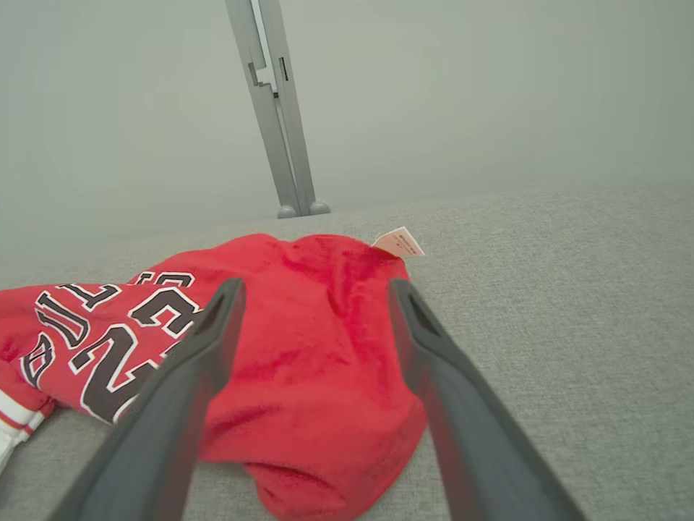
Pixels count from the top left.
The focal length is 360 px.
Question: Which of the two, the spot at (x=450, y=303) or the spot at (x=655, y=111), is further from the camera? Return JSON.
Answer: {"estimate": "spot at (x=655, y=111)"}

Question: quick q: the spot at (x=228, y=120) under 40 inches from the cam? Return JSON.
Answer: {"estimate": true}

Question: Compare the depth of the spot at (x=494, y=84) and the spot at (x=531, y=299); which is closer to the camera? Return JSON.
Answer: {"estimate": "spot at (x=531, y=299)"}

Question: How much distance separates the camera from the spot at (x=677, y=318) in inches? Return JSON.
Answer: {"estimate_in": 9.6}

